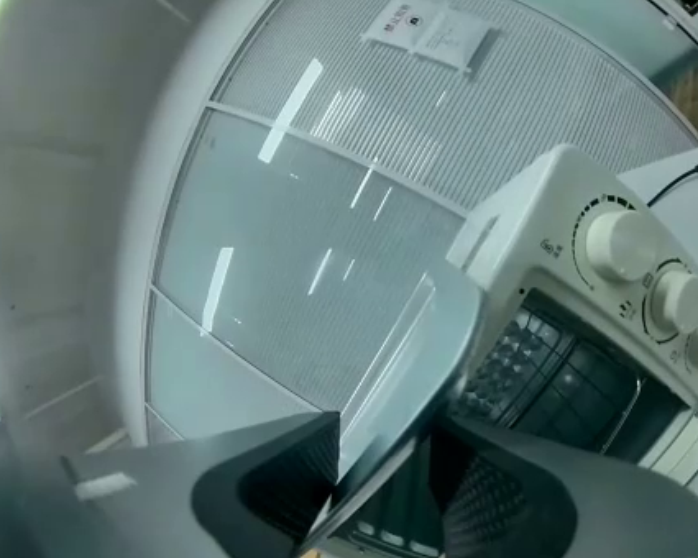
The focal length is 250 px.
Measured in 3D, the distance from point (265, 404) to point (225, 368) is 28.7cm.
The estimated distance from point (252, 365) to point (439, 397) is 128.1cm.
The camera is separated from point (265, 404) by 120.7cm.
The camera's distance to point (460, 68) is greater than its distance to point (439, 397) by 65.2cm.
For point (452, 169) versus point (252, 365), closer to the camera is point (452, 169).
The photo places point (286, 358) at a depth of 111.9cm.
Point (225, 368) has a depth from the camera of 124.9cm.
